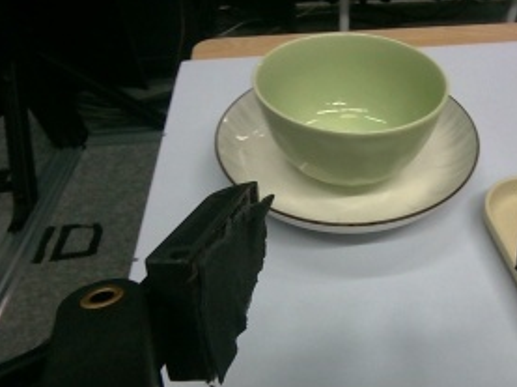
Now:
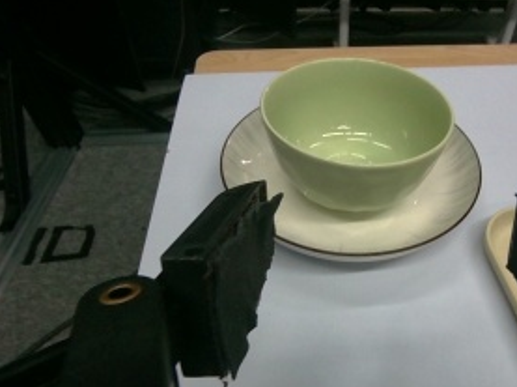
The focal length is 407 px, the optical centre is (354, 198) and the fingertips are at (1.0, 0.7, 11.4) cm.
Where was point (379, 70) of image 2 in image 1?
[372, 43]
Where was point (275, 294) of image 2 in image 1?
[275, 268]
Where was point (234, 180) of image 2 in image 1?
[229, 157]
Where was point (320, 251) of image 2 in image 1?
[317, 222]
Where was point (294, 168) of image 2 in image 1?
[289, 142]
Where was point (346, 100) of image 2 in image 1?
[340, 75]
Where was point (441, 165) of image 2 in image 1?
[438, 137]
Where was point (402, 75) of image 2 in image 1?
[395, 47]
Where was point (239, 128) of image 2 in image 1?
[234, 107]
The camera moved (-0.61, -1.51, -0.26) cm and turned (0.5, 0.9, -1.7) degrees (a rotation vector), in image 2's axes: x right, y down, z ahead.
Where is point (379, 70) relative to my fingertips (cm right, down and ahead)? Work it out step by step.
Match in image 1: (372, 43)
Lens distortion: small
Without the rotation = (372, 43) rotated by (-0.5, -0.9, 1.7) degrees = (370, 48)
Disparity in y = 48 − 70 = -22 px
Pixels from centre = 48 − 198 = -150 px
Depth = (focal length × move down − pixels from centre × move ahead) / disparity = (407 × (-1.51) − (-150) × (-0.26)) / (-22) = (-614.57 − 39) / (-22) = -653.57 / (-22) = 29.7 cm
Right of the camera = (x − centre x) × depth / focal length = (379 − 354) × 29.7 / 407 = 1.8 cm
Down from the camera = (y − centre y) × depth / focal length = (70 − 198) × 29.7 / 407 = -9.3 cm
From the fingertips = (right, down, depth) − fingertips = (1.8, -9.3, 29.7) − (1.0, 0.7, 11.4) = (0.8, -10.0, 18.3) cm
Between the fingers? no
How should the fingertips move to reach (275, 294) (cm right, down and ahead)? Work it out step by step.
Match in image 1: (275, 268)
Lens distortion: small
Without the rotation = (275, 268) rotated by (-0.5, -0.9, 1.7) degrees = (266, 269)
Disparity in y = 269 − 294 = -25 px
Pixels from centre = 269 − 198 = 71 px
Depth = (focal length × move down − pixels from centre × move ahead) / disparity = (407 × (-1.51) − 71 × (-0.26)) / (-25) = (-614.57 − (-18.46)) / (-25) = -596.11 / (-25) = 23.8 cm
Right of the camera = (x − centre x) × depth / focal length = (275 − 354) × 23.8 / 407 = -4.6 cm
Down from the camera = (y − centre y) × depth / focal length = (294 − 198) × 23.8 / 407 = 5.6 cm
From the fingertips = (right, down, depth) − fingertips = (-4.6, 5.6, 23.8) − (1.0, 0.7, 11.4) = (-5.6, 4.9, 12.4) cm
Between the fingers? no
